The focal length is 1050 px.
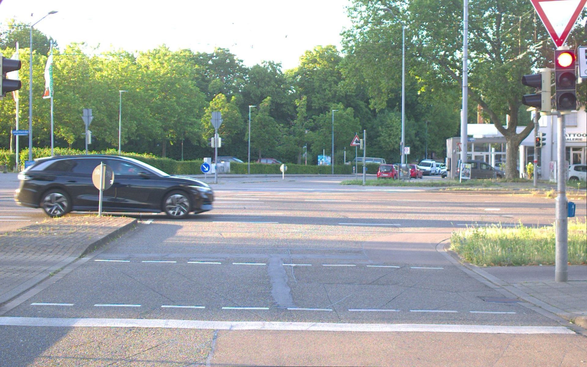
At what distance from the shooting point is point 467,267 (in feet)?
54.5

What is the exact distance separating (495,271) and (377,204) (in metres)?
16.7

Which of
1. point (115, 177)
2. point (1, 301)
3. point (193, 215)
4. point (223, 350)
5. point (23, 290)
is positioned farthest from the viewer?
point (193, 215)

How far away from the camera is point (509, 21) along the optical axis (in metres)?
67.4

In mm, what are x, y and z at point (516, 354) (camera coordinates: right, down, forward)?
(1945, 1501, 9064)

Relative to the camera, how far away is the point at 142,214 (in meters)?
26.8

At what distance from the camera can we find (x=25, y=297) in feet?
39.1

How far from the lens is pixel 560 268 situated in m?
16.2

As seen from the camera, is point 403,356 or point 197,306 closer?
point 403,356

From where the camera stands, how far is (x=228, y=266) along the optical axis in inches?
618

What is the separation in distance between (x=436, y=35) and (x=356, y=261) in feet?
159

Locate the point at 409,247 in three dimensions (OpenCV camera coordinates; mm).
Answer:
(2242, 1269, 19859)

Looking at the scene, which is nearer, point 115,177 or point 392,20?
point 115,177

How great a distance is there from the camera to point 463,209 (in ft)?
102

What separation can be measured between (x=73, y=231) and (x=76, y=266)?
15.9 feet

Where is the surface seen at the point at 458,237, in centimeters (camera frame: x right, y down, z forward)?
(352, 121, 2206)

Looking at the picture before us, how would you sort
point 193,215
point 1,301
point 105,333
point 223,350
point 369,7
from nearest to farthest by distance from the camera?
1. point 223,350
2. point 105,333
3. point 1,301
4. point 193,215
5. point 369,7

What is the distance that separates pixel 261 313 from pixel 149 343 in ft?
7.11

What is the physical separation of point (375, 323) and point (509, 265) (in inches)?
254

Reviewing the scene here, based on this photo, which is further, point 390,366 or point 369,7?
point 369,7

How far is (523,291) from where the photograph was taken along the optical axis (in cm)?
1366

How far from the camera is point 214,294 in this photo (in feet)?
41.7

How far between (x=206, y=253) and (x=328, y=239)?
14.3 ft
